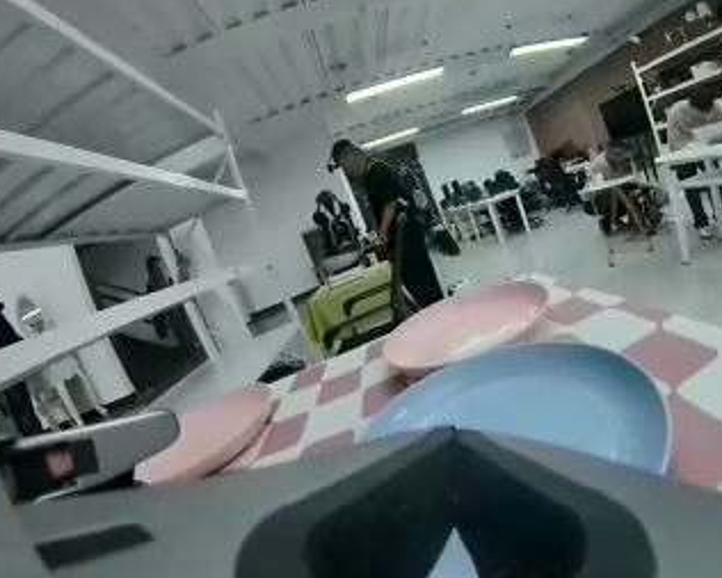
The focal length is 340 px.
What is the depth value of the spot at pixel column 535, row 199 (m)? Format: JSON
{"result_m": 5.41}

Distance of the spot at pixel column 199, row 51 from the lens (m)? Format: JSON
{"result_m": 2.46}

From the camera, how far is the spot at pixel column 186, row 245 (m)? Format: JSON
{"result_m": 2.18}

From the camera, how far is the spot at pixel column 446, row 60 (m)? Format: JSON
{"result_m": 4.13}

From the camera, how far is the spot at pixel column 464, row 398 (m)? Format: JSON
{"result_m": 0.33}

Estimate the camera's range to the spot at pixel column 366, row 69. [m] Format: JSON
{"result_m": 3.89}

